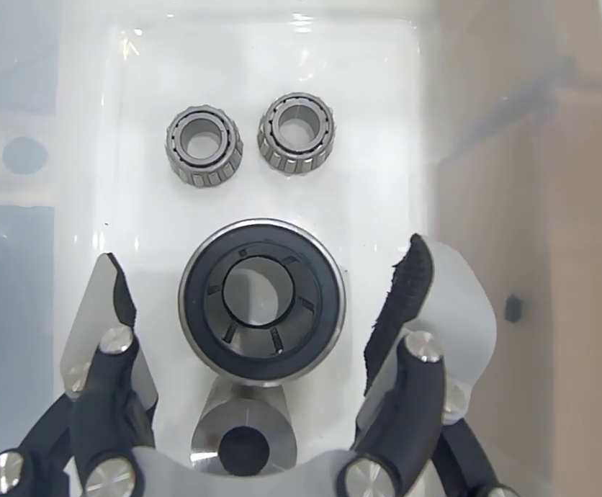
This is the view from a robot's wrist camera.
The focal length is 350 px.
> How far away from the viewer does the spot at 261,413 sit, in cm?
12.2 centimeters
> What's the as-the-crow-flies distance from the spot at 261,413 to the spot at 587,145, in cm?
13.2 centimeters
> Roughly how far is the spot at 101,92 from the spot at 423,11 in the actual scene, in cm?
17.4 centimeters
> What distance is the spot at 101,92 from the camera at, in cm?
17.0 centimeters
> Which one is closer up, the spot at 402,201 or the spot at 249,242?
the spot at 249,242
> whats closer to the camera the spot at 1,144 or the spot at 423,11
the spot at 1,144
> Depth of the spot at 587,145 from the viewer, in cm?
10.3 centimeters
